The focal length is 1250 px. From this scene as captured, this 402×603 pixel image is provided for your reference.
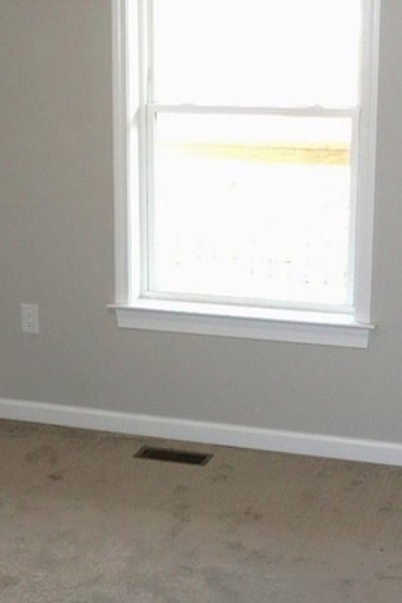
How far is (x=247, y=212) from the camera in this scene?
15.7 feet

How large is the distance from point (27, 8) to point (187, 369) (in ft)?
4.94

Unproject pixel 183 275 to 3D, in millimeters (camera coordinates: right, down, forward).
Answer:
(-72, -102, 4932)

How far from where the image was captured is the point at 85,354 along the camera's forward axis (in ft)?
16.4

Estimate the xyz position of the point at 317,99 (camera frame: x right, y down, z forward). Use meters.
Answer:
(0.42, -0.73, 4.61)

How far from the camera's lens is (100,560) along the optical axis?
3.87 meters

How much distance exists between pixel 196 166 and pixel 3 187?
2.53 feet

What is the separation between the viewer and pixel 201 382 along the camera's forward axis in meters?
4.87

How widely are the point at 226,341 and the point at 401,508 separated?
37.9 inches

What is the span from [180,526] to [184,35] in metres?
1.84

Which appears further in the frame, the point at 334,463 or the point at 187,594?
the point at 334,463

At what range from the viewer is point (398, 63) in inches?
172

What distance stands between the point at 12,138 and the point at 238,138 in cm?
88

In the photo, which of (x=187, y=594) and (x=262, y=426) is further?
(x=262, y=426)

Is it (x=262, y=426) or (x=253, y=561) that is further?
(x=262, y=426)

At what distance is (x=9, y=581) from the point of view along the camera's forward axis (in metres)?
3.72

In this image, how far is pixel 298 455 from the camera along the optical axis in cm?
476

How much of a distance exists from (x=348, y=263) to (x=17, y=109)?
1403 millimetres

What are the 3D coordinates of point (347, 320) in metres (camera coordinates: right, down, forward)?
(0.54, 0.07, 4.64)

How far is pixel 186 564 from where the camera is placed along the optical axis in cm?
385

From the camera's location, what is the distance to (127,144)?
15.6ft
